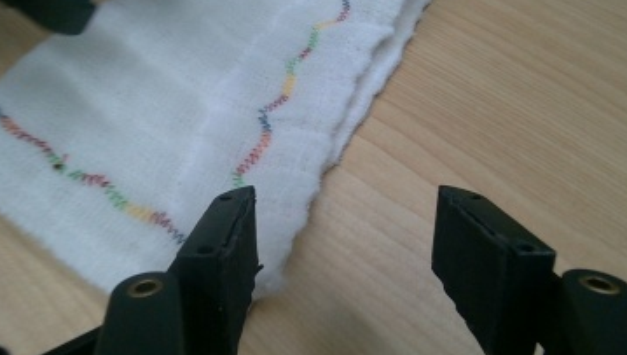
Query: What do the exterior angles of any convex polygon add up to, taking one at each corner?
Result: They add up to 360 degrees.
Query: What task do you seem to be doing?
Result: I seem to be handling or getting ready to grasp a cloth on a table.
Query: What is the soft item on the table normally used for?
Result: Wiping or cleaning surfaces
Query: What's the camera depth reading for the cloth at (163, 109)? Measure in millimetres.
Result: Depth: 171 millimeters.
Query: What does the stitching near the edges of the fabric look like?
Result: Multicoloured zigzag lines
